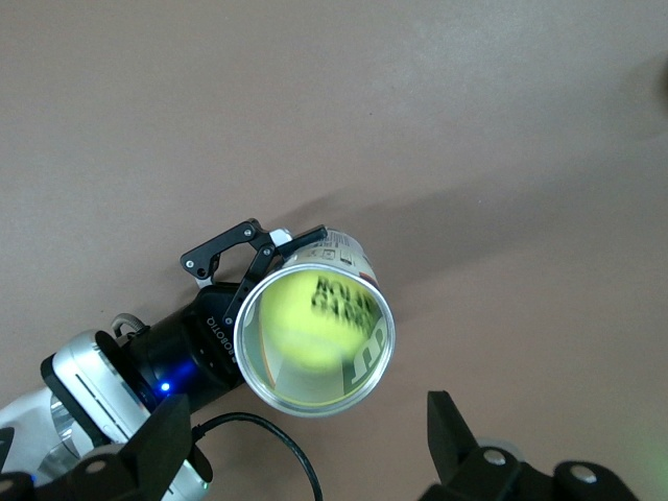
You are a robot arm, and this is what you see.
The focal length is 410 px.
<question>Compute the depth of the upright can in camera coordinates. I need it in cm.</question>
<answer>Its depth is about 21.4cm.</answer>
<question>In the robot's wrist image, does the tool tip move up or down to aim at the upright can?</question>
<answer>Up, toward the upright can.</answer>
